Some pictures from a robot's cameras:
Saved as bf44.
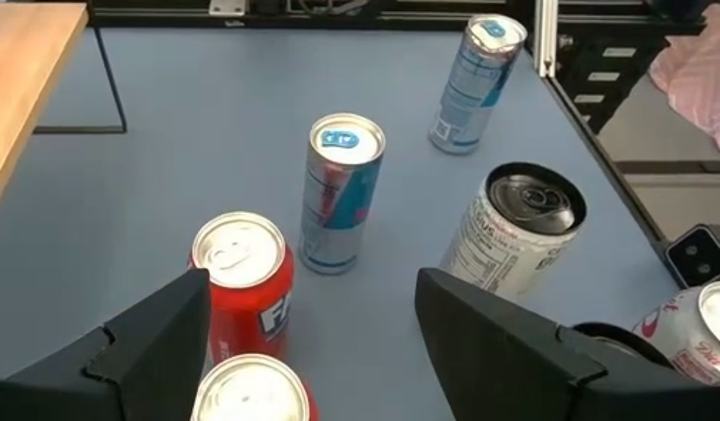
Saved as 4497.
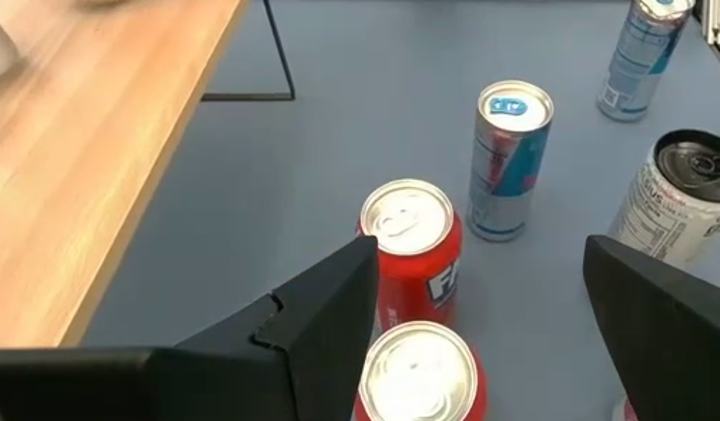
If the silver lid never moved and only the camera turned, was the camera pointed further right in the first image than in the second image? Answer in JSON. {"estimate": "yes"}
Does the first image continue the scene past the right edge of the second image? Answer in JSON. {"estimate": "yes"}
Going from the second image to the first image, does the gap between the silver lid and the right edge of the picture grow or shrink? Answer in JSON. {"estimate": "grow"}
